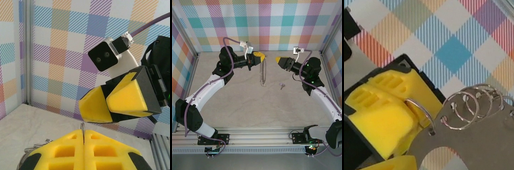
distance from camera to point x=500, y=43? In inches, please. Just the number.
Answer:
33.3
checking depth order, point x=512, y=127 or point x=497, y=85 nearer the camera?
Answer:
point x=512, y=127
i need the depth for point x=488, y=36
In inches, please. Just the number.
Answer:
32.9
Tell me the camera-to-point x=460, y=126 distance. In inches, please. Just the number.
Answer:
6.2
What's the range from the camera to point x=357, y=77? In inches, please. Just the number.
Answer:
9.1
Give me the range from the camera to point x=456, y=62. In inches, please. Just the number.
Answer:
32.3
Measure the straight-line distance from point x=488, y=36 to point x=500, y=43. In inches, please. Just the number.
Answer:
1.9
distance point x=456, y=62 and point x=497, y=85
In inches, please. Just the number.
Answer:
6.2
